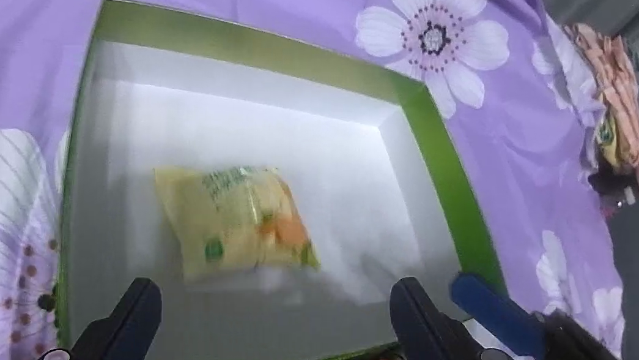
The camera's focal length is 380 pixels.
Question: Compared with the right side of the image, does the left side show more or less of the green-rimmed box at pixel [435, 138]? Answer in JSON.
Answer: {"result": "less"}

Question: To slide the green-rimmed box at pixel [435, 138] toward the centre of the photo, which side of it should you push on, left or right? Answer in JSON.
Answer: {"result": "right"}

